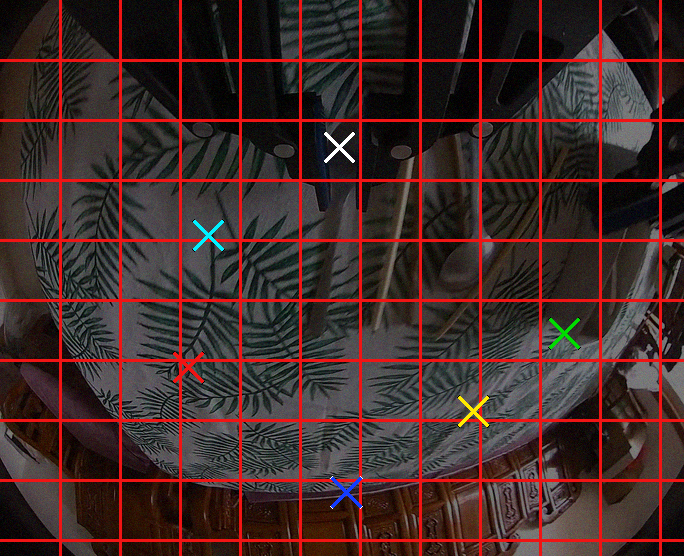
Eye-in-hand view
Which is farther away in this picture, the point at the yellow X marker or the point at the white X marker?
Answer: The point at the yellow X marker.
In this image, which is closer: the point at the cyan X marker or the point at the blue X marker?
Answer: The point at the cyan X marker.
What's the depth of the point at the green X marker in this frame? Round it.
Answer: 19 centimeters.
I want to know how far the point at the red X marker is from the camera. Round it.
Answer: 18 centimeters.
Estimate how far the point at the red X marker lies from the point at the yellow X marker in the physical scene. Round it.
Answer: 35 centimeters.
